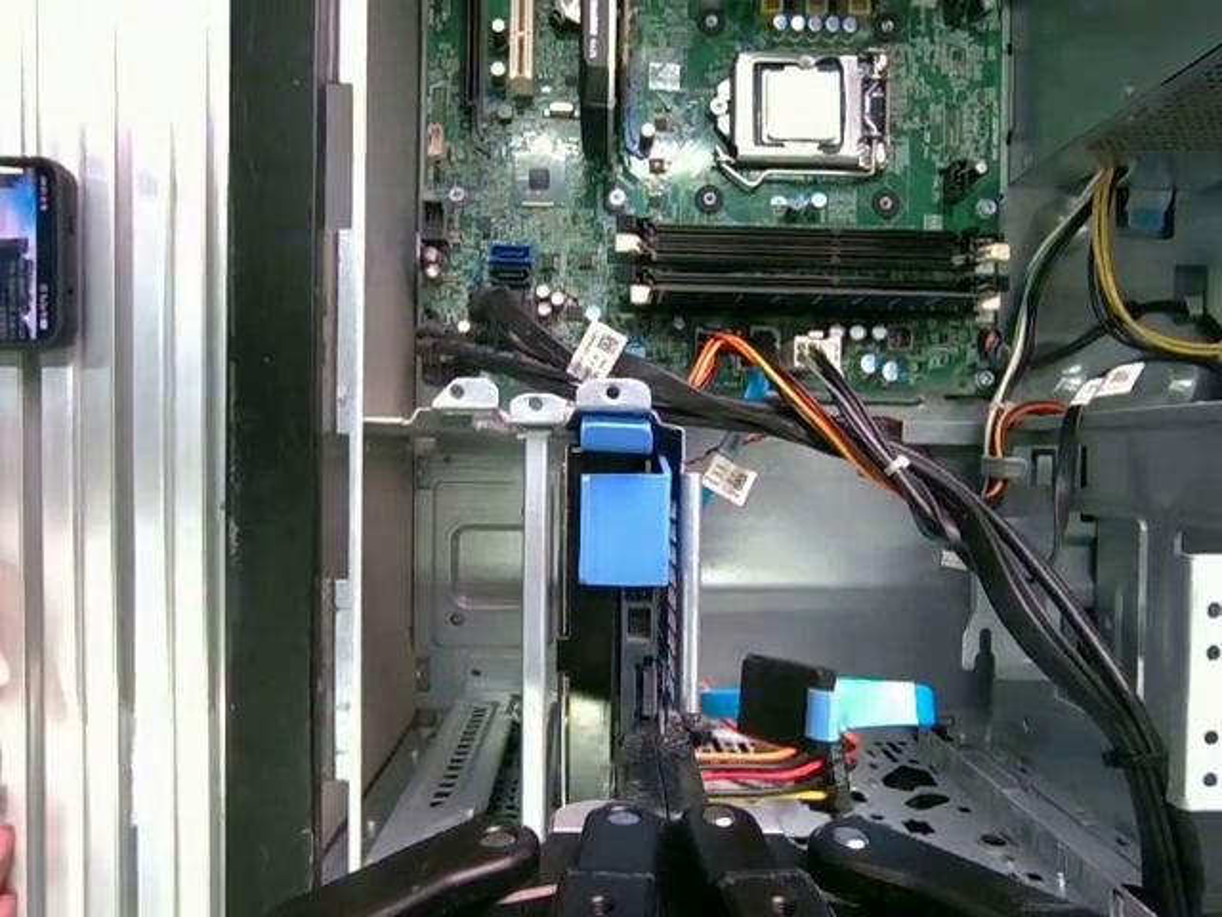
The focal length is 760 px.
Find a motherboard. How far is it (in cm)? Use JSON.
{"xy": [669, 170], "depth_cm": 31.5}
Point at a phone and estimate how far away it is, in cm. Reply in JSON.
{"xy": [41, 285], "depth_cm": 31.4}
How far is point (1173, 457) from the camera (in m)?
0.223
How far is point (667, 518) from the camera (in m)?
0.178
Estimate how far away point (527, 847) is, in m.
0.103
